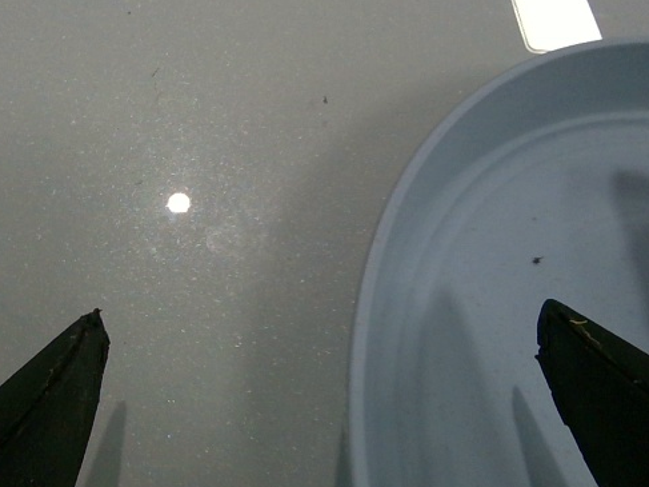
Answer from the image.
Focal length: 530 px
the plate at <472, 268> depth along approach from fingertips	1.2 inches
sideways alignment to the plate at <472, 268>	1.8 inches to the right
